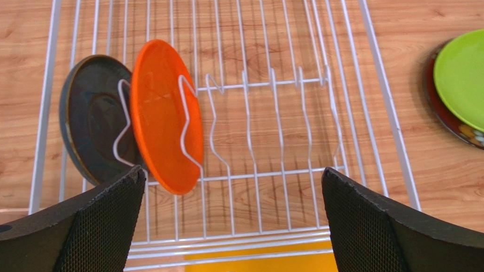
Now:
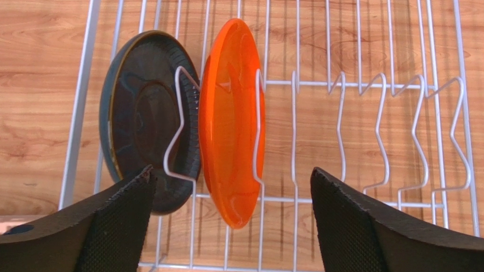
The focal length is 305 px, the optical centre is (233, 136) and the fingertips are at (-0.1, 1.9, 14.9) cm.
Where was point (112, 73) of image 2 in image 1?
[64, 89]
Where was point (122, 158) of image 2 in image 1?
[83, 154]
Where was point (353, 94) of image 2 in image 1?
[270, 92]
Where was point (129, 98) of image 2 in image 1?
[82, 107]
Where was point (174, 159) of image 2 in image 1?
[130, 153]
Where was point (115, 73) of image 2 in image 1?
[67, 89]
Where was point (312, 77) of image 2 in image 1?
[236, 83]
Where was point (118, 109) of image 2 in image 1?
[74, 117]
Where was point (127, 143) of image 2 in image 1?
[86, 142]
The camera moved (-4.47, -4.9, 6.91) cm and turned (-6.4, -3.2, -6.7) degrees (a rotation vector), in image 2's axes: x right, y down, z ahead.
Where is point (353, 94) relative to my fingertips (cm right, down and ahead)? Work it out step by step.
Match in image 1: (270, 92)
Lens distortion: small
Without the rotation = (270, 92) rotated by (6.4, 3.2, 6.7) degrees = (296, 62)
Parallax in x = 296 - 353 = -57 px
Pixels from centre = 296 - 233 = 63 px
Depth = (focal length * move right - pixels from centre * move ahead) / parallax = (305 * (-4.47) - 63 * 6.91) / (-57) = (-1363.35 - 435.33) / (-57) = -1798.68 / (-57) = 31.6 cm
Right of the camera = (x - centre x) * depth / focal length = (353 - 233) * 31.6 / 305 = 12.4 cm
Down from the camera = (y - centre y) * depth / focal length = (94 - 136) * 31.6 / 305 = -4.4 cm
From the fingertips = (right, down, depth) - fingertips = (12.4, -4.4, 31.6) - (-0.1, 1.9, 14.9) = (12.5, -6.3, 16.7) cm
Between the fingers? no
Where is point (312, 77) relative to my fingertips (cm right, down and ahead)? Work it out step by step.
Match in image 1: (236, 83)
Lens distortion: small
Without the rotation = (236, 83) rotated by (6.4, 3.2, 6.7) degrees = (262, 49)
Parallax in x = 262 - 312 = -50 px
Pixels from centre = 262 - 233 = 29 px
Depth = (focal length * move right - pixels from centre * move ahead) / parallax = (305 * (-4.47) - 29 * 6.91) / (-50) = (-1363.35 - 200.39) / (-50) = -1563.74 / (-50) = 31.3 cm
Right of the camera = (x - centre x) * depth / focal length = (312 - 233) * 31.3 / 305 = 8.1 cm
Down from the camera = (y - centre y) * depth / focal length = (77 - 136) * 31.3 / 305 = -6.1 cm
From the fingertips = (right, down, depth) - fingertips = (8.1, -6.1, 31.3) - (-0.1, 1.9, 14.9) = (8.2, -8.0, 16.4) cm
Between the fingers? no
